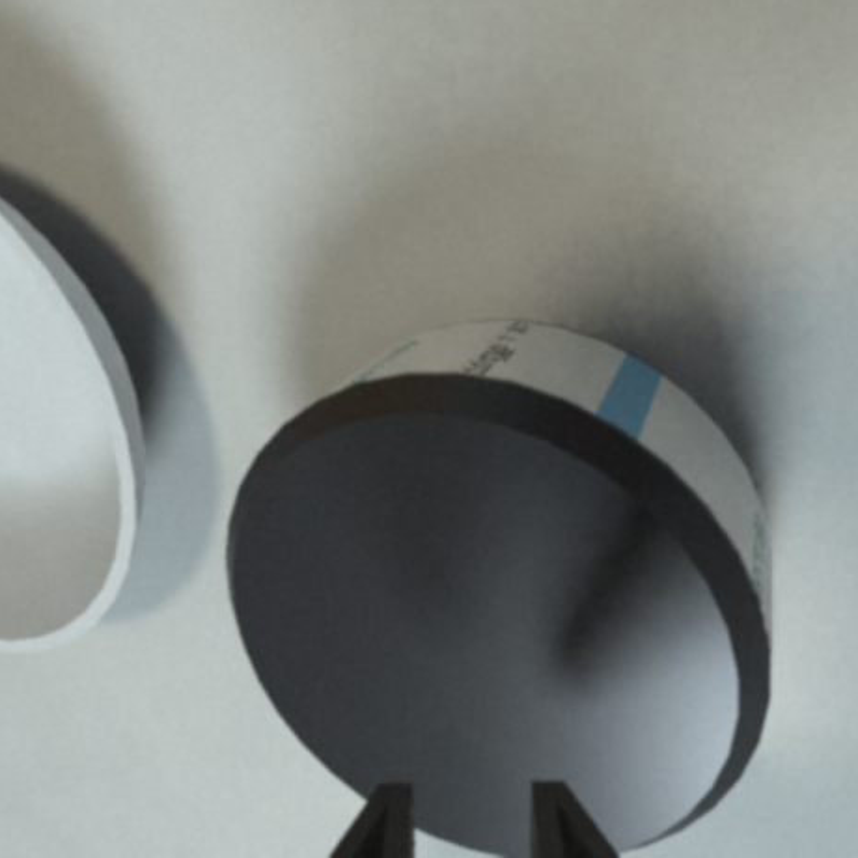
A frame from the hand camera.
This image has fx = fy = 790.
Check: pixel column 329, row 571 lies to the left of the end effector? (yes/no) Yes.
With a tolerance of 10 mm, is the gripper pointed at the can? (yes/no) No.
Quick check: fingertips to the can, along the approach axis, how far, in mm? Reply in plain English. 15 mm along the approach axis.
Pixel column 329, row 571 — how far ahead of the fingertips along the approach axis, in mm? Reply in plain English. Around 24 mm to go.
